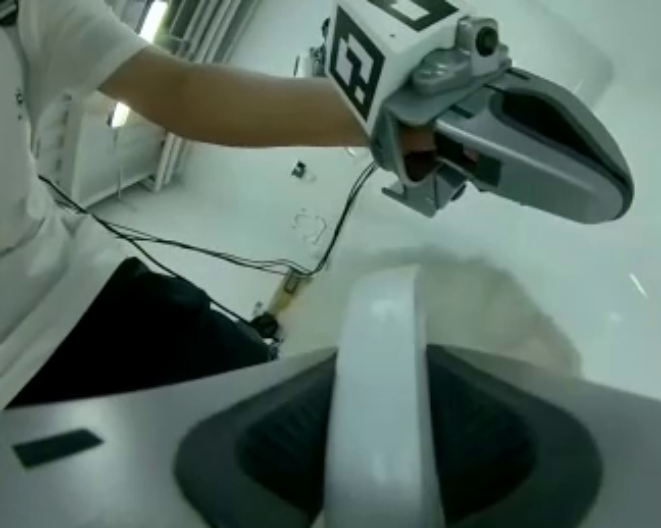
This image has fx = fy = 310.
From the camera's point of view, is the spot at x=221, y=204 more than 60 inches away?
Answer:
yes
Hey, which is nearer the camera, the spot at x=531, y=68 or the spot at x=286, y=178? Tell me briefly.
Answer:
The closer one is the spot at x=531, y=68.
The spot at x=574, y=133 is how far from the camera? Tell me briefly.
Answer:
Its depth is about 4.7 inches.
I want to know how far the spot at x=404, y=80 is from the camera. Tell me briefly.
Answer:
Maybe 5.7 inches.
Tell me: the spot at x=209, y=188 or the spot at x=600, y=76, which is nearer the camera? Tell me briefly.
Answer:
The spot at x=600, y=76 sits closer.
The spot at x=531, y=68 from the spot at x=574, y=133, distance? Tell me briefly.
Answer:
That's roughly 34.0 inches.
